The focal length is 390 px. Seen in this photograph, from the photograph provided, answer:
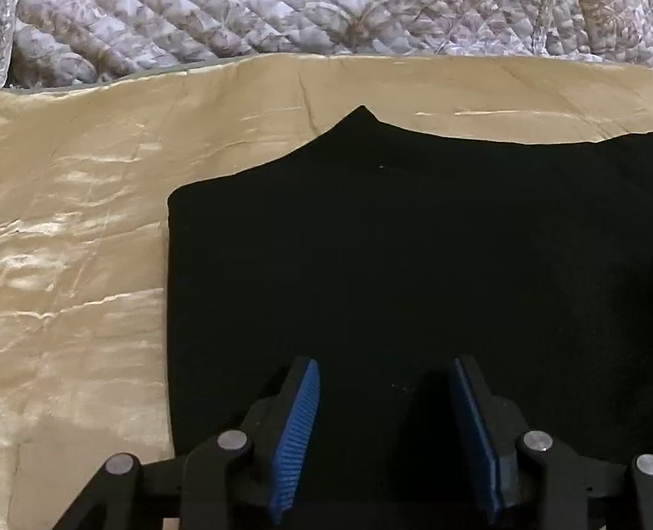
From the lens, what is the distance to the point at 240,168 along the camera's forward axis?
0.773 ft

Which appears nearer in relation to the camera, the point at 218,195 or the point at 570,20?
the point at 218,195

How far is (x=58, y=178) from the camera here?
0.241 metres

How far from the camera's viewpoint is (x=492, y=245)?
0.158 m

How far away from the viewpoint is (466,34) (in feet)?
1.483

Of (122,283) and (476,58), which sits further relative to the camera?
(476,58)

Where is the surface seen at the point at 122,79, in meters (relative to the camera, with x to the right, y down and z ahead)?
(-0.245, -0.211, 0.373)

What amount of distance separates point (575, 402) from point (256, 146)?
234 mm

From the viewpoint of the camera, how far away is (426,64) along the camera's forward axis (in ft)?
1.242

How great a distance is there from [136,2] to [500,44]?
50.2cm

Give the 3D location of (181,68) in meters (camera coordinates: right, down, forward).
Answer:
(-0.174, -0.222, 0.386)

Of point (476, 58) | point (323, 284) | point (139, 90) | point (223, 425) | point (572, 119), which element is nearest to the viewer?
point (223, 425)

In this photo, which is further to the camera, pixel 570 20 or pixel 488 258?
pixel 570 20

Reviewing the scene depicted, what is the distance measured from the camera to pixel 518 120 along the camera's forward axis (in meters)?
0.282

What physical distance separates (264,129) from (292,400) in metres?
0.225

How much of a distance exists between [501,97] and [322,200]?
25.1 cm

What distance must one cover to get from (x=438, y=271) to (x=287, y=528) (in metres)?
0.110

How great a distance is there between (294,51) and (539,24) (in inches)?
14.75

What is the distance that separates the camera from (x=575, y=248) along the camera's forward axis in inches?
6.15

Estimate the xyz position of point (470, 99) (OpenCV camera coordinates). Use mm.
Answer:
(125, -149, 308)

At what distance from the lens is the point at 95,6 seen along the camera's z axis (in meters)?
0.330

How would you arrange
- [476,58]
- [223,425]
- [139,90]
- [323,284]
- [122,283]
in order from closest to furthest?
[223,425], [323,284], [122,283], [139,90], [476,58]

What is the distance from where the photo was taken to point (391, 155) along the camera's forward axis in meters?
0.197
